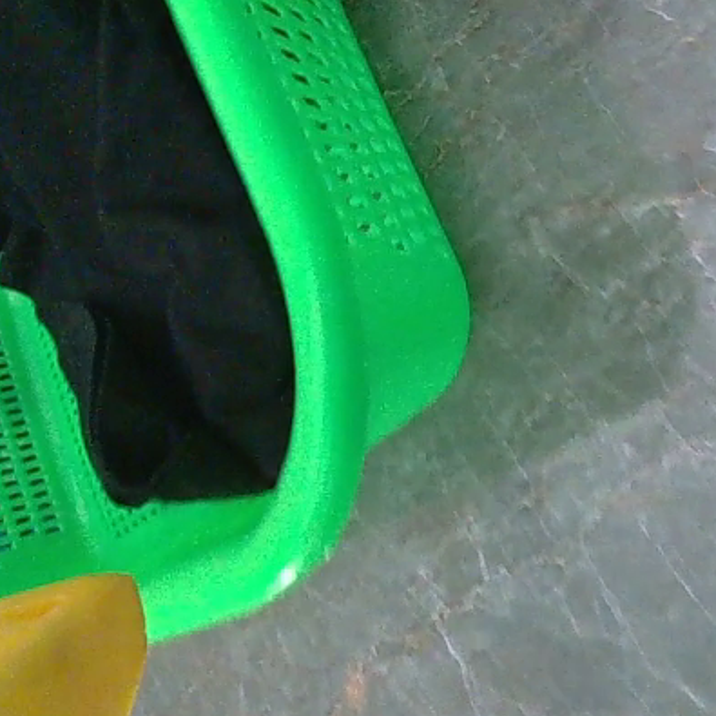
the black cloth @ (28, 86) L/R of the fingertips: left
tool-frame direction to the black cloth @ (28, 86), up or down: up
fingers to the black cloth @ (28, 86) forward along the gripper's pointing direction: 0.19 metres
